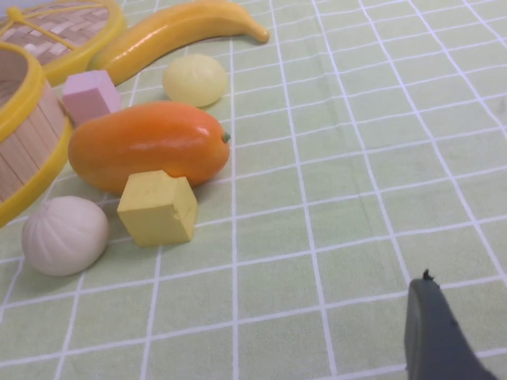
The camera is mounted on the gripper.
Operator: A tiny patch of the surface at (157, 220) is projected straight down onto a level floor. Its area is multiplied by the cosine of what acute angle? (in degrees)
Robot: Approximately 86°.
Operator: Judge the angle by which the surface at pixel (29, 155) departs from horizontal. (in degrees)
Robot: Approximately 89°.
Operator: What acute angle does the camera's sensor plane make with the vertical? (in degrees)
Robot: Approximately 42°.
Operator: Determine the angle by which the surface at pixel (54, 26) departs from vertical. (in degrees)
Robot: Approximately 80°.
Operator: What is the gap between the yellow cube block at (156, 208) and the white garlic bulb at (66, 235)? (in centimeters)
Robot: Approximately 1.6 centimetres.
